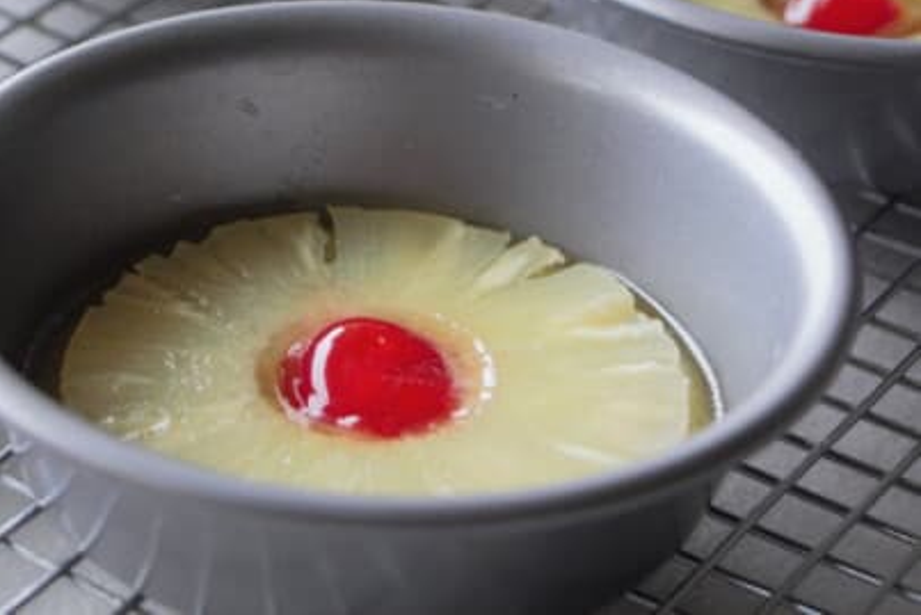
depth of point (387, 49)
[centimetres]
47.9 centimetres
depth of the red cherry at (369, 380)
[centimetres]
44.3 centimetres
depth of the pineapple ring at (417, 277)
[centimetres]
47.1 centimetres
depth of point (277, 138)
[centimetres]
48.1 centimetres
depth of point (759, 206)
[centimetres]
45.3 centimetres
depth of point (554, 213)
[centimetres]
47.9 centimetres
